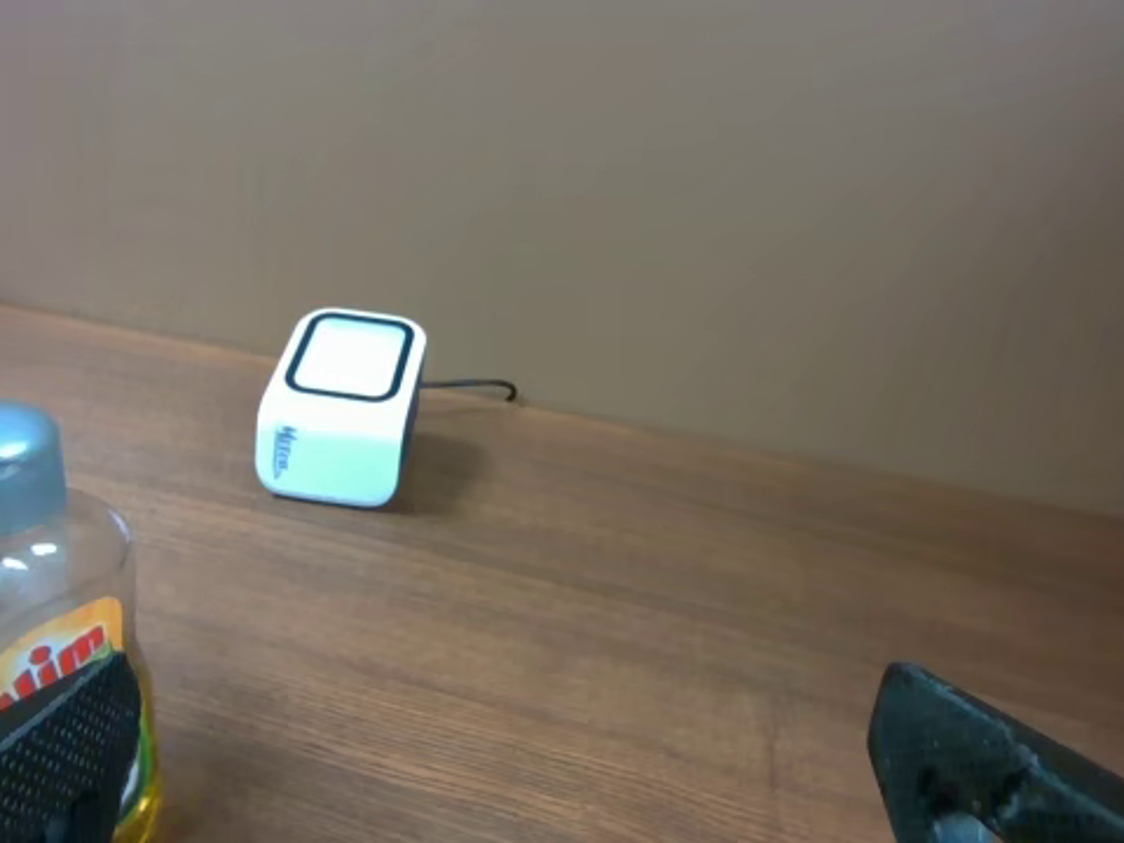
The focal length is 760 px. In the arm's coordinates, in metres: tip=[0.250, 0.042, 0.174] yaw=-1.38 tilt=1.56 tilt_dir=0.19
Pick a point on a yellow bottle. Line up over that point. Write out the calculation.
Yellow bottle: at (15, 581)
Where the gripper would land: below the image
Error right in the image: about -0.119 m
Error up in the image: about 0.088 m
Image right, in the arm's axes = (cos(yaw), sin(yaw)) = (cos(-1.38), sin(-1.38)) = (0.190, -0.982)
Image up, in the arm's axes = (-sin(yaw), cos(yaw)) = (0.982, 0.190)
Move = error right * image right + error up * image up = -0.119 * (0.190, -0.982) + 0.088 * (0.982, 0.190) = (0.064, 0.134) m
New position = tip + move = (0.250, 0.042) + (0.064, 0.134) = (0.314, 0.176) m
Length of the move = sqrt(0.064^2 + 0.134^2) = 0.148 m
Already lined up (within 0.02 m)? 0.148 >= 0.02, so no
